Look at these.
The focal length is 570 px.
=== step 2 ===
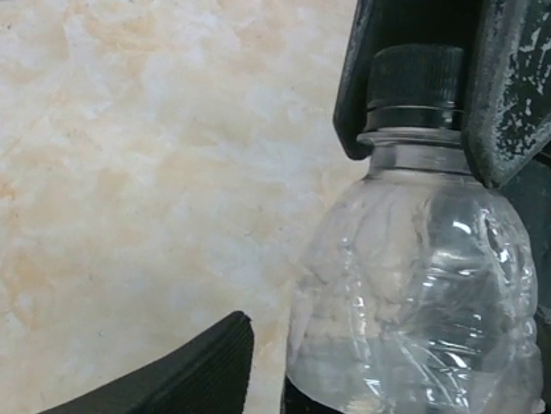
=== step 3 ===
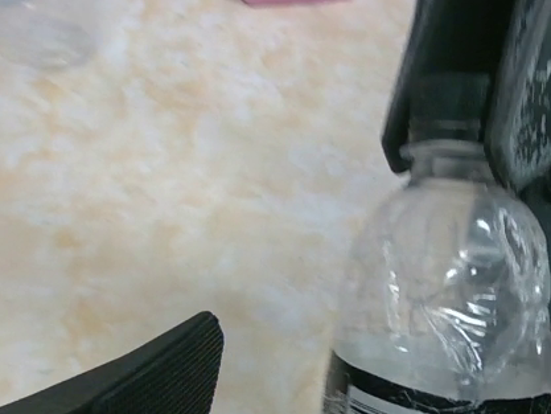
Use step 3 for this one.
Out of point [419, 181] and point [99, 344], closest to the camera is point [419, 181].
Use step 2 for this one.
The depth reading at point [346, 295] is 10cm.
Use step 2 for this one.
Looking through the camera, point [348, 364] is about 10cm away.
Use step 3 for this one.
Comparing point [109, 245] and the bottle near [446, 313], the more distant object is point [109, 245].
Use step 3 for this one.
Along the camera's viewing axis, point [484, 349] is 11cm out.
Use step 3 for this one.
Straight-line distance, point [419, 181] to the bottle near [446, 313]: 3cm.
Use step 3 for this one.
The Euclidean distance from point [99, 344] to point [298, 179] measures 15cm.
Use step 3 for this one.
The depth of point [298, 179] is 37cm.
